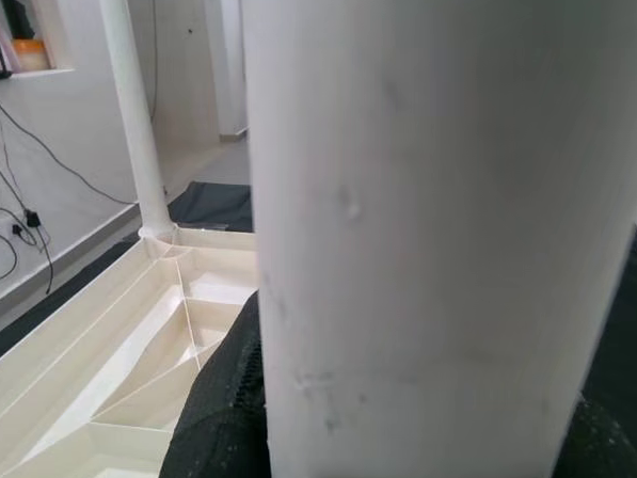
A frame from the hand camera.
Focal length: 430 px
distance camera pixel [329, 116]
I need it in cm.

Roughly 4.9 centimetres.

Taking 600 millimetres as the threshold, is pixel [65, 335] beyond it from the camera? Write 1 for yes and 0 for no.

0

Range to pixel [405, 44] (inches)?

Roughly 1.7 inches.

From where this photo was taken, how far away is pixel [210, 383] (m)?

Roughly 0.073 metres.

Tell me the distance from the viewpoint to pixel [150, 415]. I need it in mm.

Roughly 371 millimetres.

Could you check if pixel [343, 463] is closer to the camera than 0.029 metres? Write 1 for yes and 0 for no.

0

